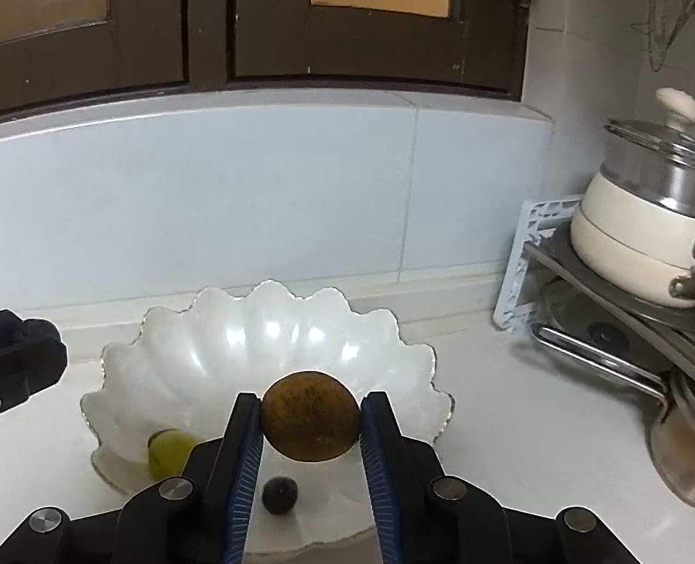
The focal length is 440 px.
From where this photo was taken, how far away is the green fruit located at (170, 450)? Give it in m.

About 0.278 m.

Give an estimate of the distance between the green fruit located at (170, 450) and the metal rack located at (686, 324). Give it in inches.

About 17.2 in.

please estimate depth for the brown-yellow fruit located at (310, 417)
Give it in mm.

About 112 mm.

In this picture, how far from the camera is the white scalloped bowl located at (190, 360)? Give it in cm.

About 39.9 cm.

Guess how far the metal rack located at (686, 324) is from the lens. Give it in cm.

About 31.0 cm.

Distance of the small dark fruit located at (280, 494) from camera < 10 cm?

No.

